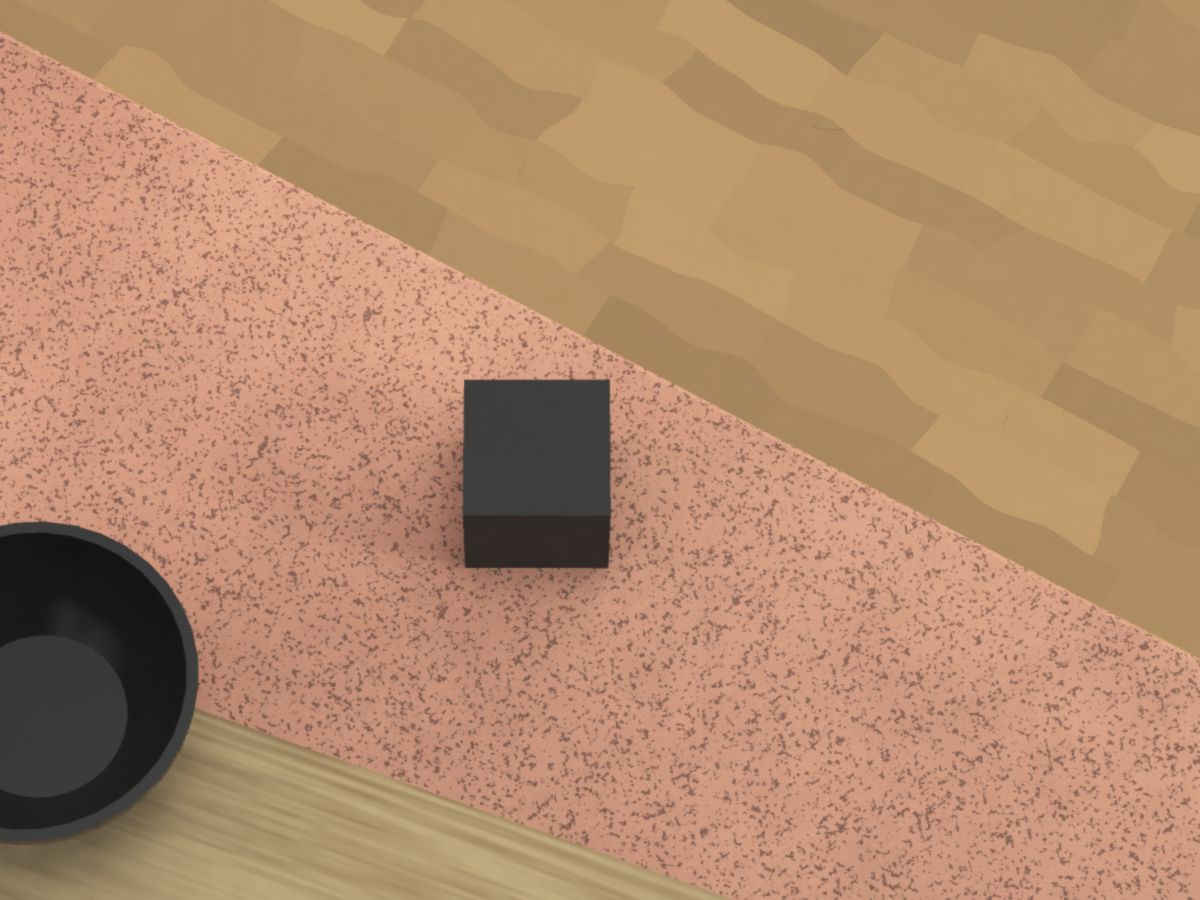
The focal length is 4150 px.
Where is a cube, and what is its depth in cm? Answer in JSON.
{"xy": [536, 473], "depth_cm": 105.5}
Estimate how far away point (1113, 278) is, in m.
2.07
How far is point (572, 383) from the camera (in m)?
1.06
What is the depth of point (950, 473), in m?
2.03
